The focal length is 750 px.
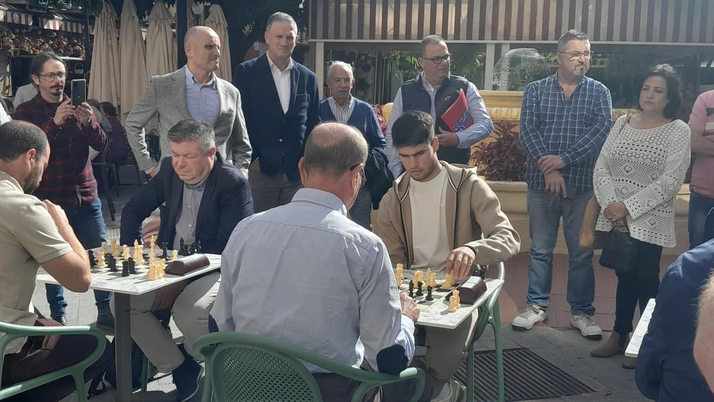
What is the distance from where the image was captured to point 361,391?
8.15 feet

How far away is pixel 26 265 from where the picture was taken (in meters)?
3.12

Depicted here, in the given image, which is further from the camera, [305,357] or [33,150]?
[33,150]

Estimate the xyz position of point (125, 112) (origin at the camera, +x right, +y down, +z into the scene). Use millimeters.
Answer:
(-3441, -1320, 11141)

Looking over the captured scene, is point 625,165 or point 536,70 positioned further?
point 536,70

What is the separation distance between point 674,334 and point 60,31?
17.7 meters

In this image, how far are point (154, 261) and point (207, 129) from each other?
2.84ft

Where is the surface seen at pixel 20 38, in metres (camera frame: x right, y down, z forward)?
(-6.24, -3.01, 13.88)

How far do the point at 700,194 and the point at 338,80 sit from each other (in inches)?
112

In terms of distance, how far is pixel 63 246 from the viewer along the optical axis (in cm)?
310

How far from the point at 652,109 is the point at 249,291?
3320 millimetres

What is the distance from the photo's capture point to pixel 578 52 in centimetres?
537

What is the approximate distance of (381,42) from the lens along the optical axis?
13.4m

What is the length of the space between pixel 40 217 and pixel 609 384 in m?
3.31

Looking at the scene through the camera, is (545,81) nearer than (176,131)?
No

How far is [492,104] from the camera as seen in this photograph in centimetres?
867

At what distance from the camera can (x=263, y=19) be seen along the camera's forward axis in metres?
14.3

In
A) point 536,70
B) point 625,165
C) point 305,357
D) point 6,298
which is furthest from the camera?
point 536,70

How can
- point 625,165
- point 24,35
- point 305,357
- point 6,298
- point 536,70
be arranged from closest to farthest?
point 305,357
point 6,298
point 625,165
point 536,70
point 24,35

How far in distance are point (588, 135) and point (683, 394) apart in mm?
3486

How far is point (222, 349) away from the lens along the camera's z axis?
8.14 feet

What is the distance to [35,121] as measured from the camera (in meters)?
5.07

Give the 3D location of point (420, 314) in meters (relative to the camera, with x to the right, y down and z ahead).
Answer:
(0.25, 0.45, 2.95)
